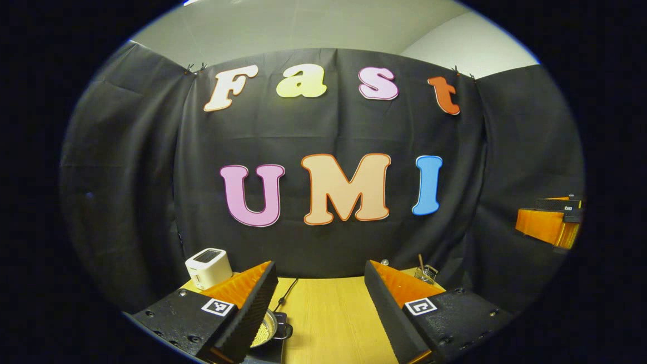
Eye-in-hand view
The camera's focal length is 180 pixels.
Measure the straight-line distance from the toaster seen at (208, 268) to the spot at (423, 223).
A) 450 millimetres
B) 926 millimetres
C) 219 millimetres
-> B
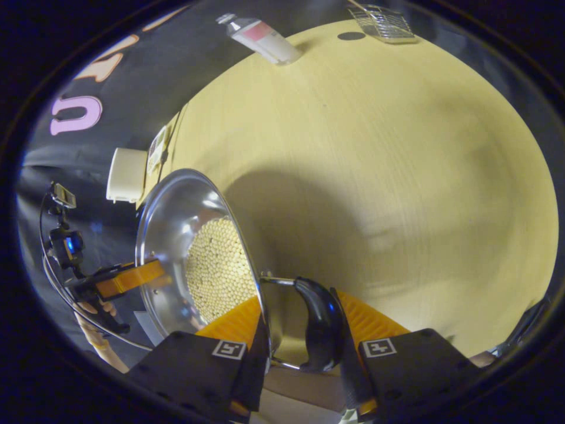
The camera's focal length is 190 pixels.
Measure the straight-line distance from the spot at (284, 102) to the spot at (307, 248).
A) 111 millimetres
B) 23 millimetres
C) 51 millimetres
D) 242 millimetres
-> D
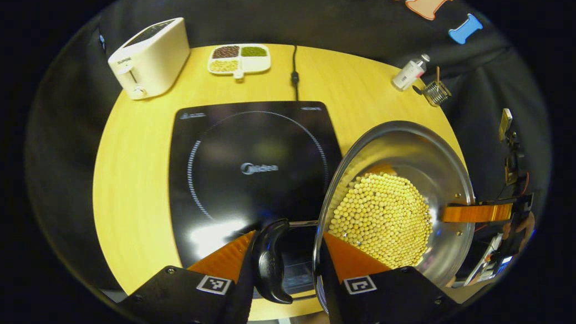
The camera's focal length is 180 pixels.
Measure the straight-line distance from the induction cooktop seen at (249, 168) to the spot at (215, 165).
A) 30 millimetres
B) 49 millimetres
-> B
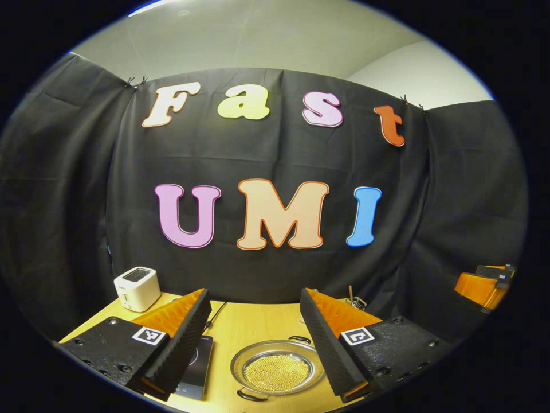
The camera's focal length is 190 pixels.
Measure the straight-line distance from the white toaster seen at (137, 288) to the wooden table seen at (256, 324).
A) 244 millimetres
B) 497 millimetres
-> B
